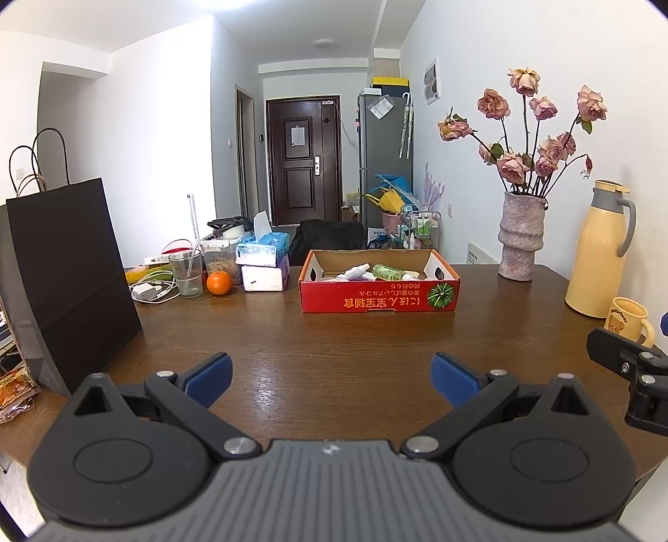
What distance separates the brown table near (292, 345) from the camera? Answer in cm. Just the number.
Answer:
51.8
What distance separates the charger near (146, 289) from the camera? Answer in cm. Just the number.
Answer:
68.2
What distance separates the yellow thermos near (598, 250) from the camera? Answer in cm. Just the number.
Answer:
49.3
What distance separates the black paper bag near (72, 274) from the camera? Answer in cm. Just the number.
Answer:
37.5
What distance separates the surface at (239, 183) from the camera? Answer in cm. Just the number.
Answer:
353.0
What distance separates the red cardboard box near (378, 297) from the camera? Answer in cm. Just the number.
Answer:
60.5
